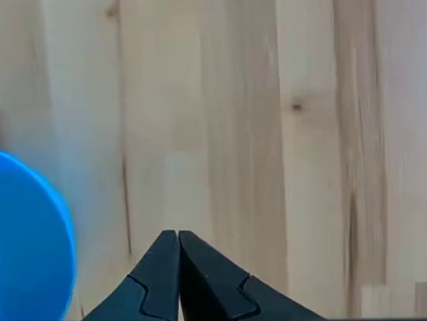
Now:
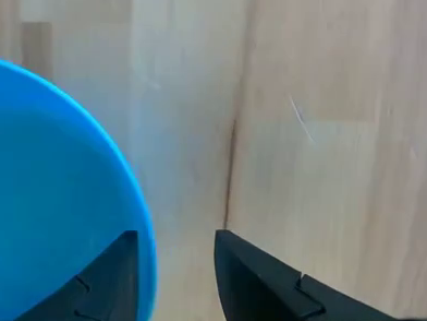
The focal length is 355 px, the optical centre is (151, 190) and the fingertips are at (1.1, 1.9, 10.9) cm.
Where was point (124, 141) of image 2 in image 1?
[57, 179]
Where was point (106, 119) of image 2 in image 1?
[43, 166]
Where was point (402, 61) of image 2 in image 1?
[212, 113]
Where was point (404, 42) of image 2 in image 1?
[211, 102]
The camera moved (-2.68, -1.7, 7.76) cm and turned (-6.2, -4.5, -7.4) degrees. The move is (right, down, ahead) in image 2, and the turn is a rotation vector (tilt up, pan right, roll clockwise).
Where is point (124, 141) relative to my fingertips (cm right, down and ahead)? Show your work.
Match in image 1: (57, 179)
Lens distortion: small
Without the rotation = (57, 179) rotated by (6.2, 4.5, 7.4) degrees = (90, 131)
Disparity in x = 90 - 124 = -34 px
Pixels from centre = 90 - 151 = -61 px
Depth = (focal length * move right - pixels from centre * move ahead) / disparity = (355 * (-2.68) - (-61) * 7.76) / (-34) = (-951.4 - (-473.36)) / (-34) = -478.04 / (-34) = 14.1 cm
Right of the camera = (x - centre x) * depth / focal length = (124 - 151) * 14.1 / 355 = -1.1 cm
Down from the camera = (y - centre y) * depth / focal length = (141 - 190) * 14.1 / 355 = -1.9 cm
From the fingertips = (right, down, depth) - fingertips = (-1.1, -1.9, 14.1) - (1.1, 1.9, 10.9) = (-2.2, -3.8, 3.2) cm
Between the fingers? no
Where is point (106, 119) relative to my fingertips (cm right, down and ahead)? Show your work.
Match in image 1: (43, 166)
Lens distortion: small
Without the rotation = (43, 166) rotated by (6.2, 4.5, 7.4) degrees = (78, 116)
Disparity in x = 78 - 106 = -28 px
Pixels from centre = 78 - 151 = -73 px
Depth = (focal length * move right - pixels from centre * move ahead) / disparity = (355 * (-2.68) - (-73) * 7.76) / (-28) = (-951.4 - (-566.48)) / (-28) = -384.92 / (-28) = 13.7 cm
Right of the camera = (x - centre x) * depth / focal length = (106 - 151) * 13.7 / 355 = -1.7 cm
Down from the camera = (y - centre y) * depth / focal length = (119 - 190) * 13.7 / 355 = -2.7 cm
From the fingertips = (right, down, depth) - fingertips = (-1.7, -2.7, 13.7) - (1.1, 1.9, 10.9) = (-2.8, -4.6, 2.8) cm
Between the fingers? no
